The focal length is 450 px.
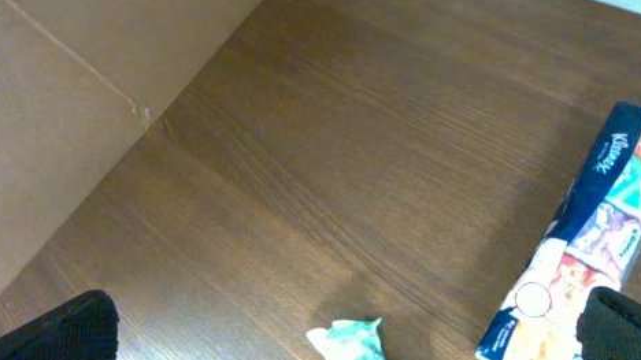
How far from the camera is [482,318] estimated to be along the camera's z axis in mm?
402

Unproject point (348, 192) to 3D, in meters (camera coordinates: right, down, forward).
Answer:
(0.032, 0.013, 0.495)

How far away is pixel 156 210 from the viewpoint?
1.856 ft

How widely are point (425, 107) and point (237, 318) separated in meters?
0.31

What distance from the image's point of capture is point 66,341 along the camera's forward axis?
7.9cm

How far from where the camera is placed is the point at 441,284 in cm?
42.5

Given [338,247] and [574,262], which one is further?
[338,247]

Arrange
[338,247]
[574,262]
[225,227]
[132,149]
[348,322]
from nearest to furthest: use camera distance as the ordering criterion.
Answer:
1. [574,262]
2. [348,322]
3. [338,247]
4. [225,227]
5. [132,149]

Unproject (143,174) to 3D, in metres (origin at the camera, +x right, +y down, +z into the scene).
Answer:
(-0.226, -0.008, 0.596)

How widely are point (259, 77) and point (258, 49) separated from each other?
0.05 metres

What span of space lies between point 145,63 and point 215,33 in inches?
4.26

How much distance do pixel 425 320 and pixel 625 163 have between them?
8.93 inches

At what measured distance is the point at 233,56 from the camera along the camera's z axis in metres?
0.63

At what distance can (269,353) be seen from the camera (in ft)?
1.48

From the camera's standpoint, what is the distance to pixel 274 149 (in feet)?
1.80

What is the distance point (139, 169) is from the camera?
23.70 inches

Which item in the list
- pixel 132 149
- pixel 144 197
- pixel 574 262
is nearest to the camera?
pixel 574 262

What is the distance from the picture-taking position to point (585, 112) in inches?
17.49

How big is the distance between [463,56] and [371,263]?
271 millimetres

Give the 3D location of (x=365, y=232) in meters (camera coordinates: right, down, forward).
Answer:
(0.048, 0.055, 0.471)

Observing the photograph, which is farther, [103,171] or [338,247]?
[103,171]

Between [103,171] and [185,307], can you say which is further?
[103,171]

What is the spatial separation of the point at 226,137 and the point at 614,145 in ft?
1.42
